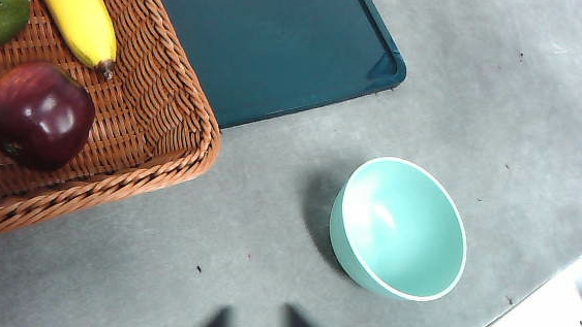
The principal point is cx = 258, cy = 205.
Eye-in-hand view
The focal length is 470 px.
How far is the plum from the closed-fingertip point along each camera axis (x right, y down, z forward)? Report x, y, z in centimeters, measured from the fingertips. (-13.0, -8.3, 15.2)
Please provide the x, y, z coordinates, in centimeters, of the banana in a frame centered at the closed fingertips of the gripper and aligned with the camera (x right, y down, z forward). (-12.8, -17.1, 20.7)
